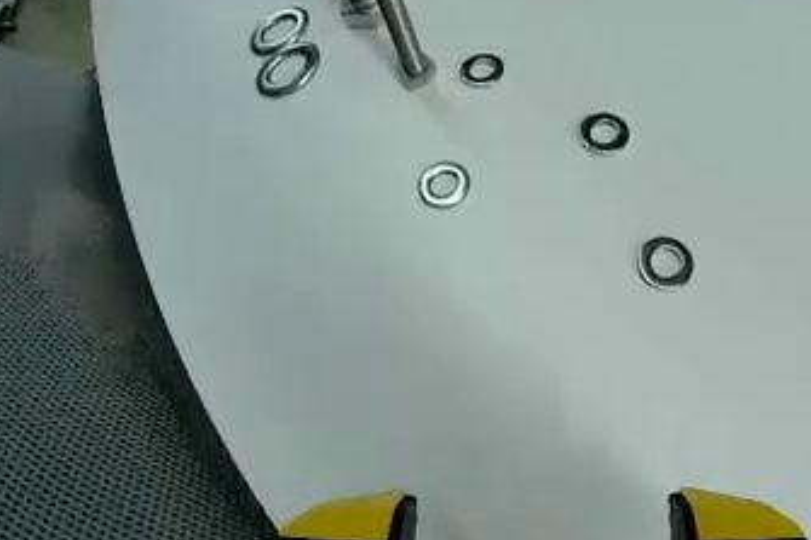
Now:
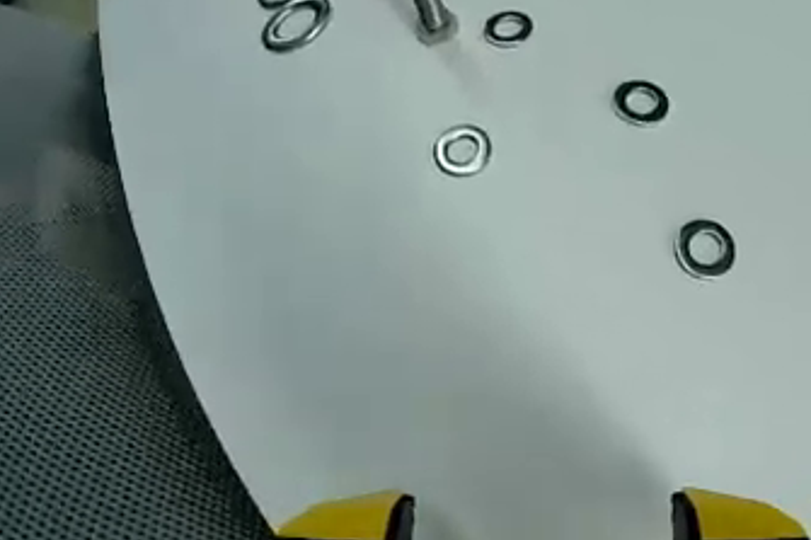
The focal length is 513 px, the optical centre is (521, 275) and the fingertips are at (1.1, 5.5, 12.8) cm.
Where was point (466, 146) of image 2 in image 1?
[447, 181]
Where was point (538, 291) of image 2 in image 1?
[516, 309]
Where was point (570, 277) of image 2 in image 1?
[544, 295]
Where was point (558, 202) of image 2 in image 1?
[531, 227]
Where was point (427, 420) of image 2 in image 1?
[424, 426]
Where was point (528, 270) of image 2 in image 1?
[507, 290]
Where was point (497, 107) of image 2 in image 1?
[474, 144]
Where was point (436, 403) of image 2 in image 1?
[432, 411]
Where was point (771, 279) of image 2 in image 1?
[733, 289]
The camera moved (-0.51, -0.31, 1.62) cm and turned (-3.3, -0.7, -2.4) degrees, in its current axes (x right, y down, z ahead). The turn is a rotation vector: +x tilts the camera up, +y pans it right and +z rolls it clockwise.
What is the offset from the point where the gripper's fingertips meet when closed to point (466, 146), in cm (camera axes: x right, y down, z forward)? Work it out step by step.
Same point in image 1: (447, 181)
Lens distortion: too large to triangulate
Depth by eye ≈ 17.2 cm
Right of the camera = (x − centre x) × depth ÷ focal length = (466 − 521) × 17.2 ÷ 513 = -1.8 cm
Down from the camera = (y − centre y) × depth ÷ focal length = (146 − 275) × 17.2 ÷ 513 = -4.3 cm
From the fingertips = (right, down, depth) − fingertips = (-1.8, -4.3, 17.2) − (1.1, 5.5, 12.8) = (-2.9, -9.8, 4.4) cm
Would closing now pinch that exact spot? no
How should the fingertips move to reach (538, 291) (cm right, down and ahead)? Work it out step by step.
Same point in image 1: (516, 309)
Lens distortion: small
Corrected for the turn = (516, 309) rotated by (3.3, 0.7, 2.4) degrees = (521, 279)
Shift in x = 521 − 538 = -17 px
Pixels from centre = 521 − 521 = 0 px
Depth = (focal length × move right − pixels from centre × move ahead) ÷ shift = (513 × (-0.51) − 0 × 1.62) ÷ (-17) = (-261.63 − 0) ÷ (-17) = -261.63 ÷ (-17) = 15.4 cm
Right of the camera = (x − centre x) × depth ÷ focal length = (538 − 521) × 15.4 ÷ 513 = 0.5 cm
Down from the camera = (y − centre y) × depth ÷ focal length = (291 − 275) × 15.4 ÷ 513 = 0.5 cm
From the fingertips = (right, down, depth) − fingertips = (0.5, 0.5, 15.4) − (1.1, 5.5, 12.8) = (-0.6, -5.0, 2.6) cm
Would closing now pinch that exact spot? no
